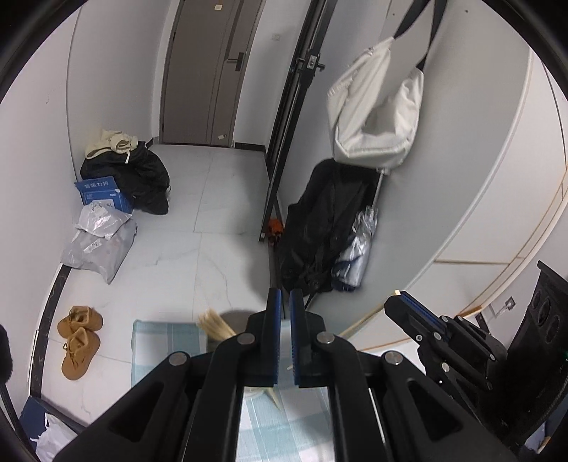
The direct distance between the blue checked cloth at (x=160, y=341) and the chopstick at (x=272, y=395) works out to 259 millimeters.
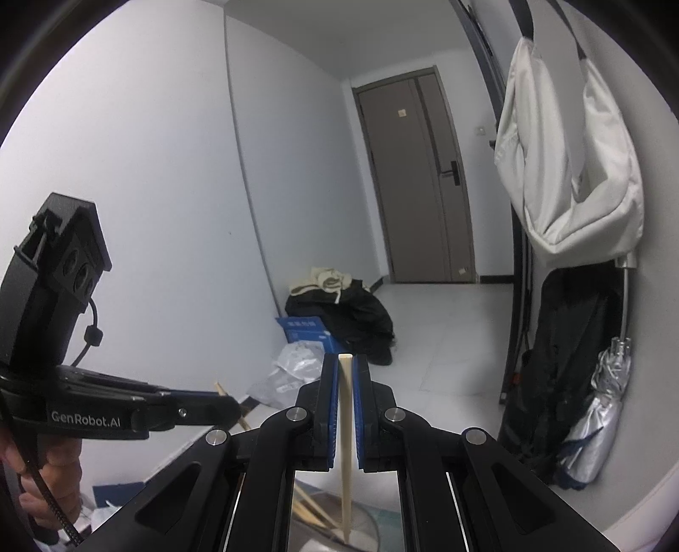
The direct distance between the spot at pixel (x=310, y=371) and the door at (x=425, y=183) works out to 1838 millimeters.
